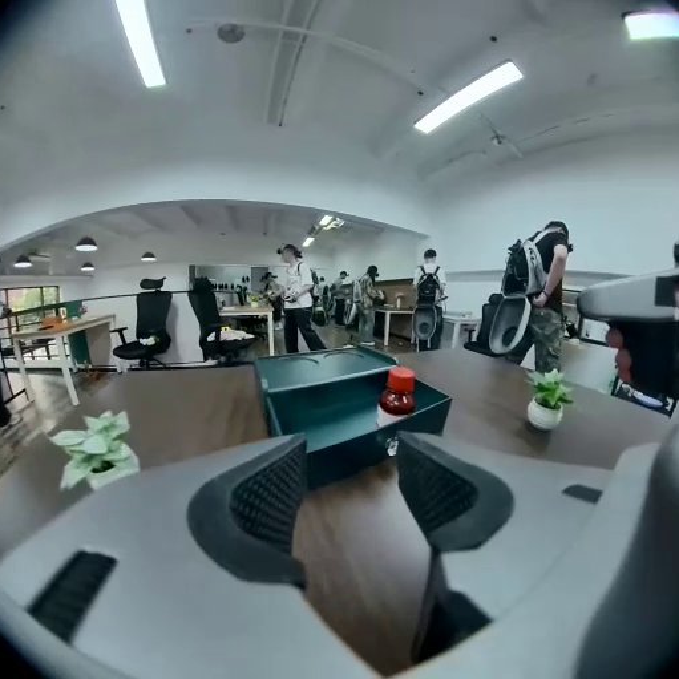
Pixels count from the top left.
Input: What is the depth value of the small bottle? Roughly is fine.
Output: 9 inches
